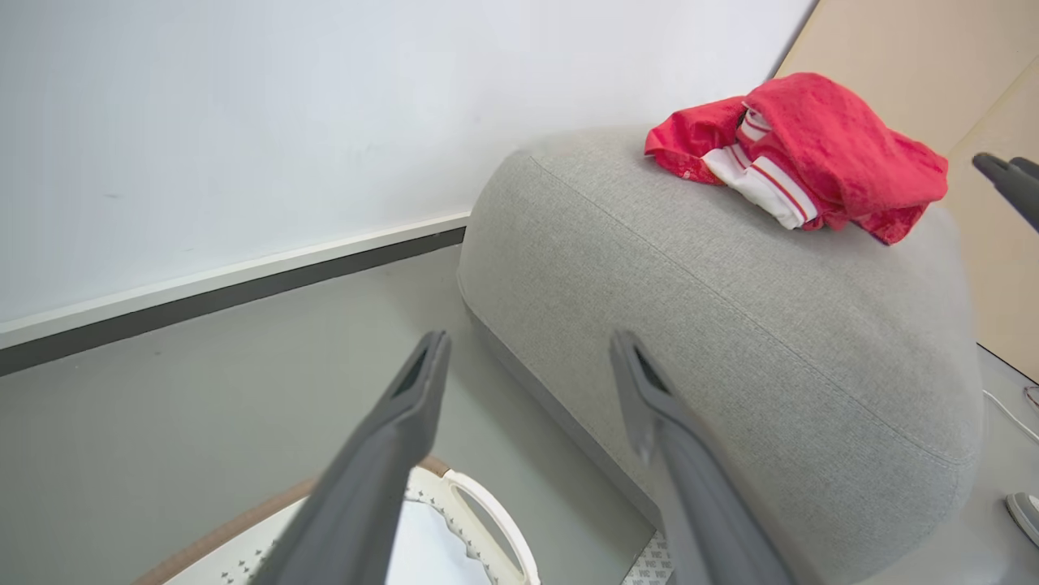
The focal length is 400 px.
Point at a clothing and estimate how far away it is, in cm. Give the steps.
Position in the image: (791, 143)
Edges: (772, 213), (835, 83)
Size in the image = sqrt((835 - 772)^2 + (213 - 83)^2) = 144 px
Actual size ≈ 12.6 cm
Distance = focal length * actual size / size in the image = 400 * 12.6 / 144 = 35.0 cm
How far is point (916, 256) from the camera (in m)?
0.436
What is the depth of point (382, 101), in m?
0.537
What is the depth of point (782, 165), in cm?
36.4
